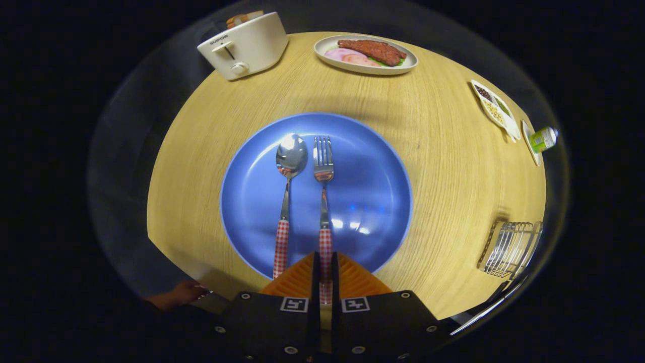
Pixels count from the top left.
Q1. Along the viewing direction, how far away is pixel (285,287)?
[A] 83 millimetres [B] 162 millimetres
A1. [A]

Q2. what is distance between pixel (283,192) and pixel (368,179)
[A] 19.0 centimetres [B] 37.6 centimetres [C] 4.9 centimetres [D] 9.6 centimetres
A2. [D]

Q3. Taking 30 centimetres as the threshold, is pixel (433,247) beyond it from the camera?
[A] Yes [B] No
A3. [B]

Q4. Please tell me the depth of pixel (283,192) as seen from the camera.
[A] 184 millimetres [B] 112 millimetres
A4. [A]

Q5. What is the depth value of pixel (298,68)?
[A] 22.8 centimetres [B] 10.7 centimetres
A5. [A]

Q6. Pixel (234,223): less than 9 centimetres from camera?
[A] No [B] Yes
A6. [A]

